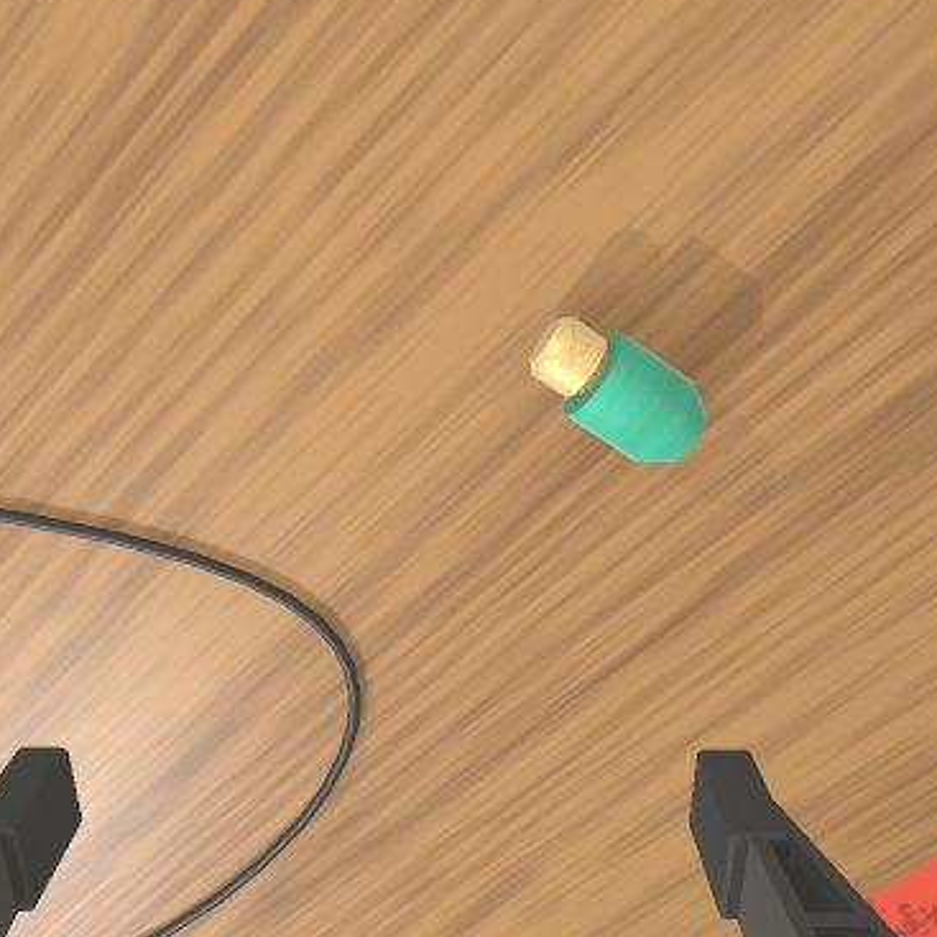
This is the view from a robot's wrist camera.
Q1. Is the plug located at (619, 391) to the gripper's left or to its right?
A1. right

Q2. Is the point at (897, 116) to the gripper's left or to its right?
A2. right

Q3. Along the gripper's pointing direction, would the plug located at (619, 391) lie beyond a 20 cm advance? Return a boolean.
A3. false

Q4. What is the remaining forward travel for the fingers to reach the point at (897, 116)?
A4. 13.5 cm

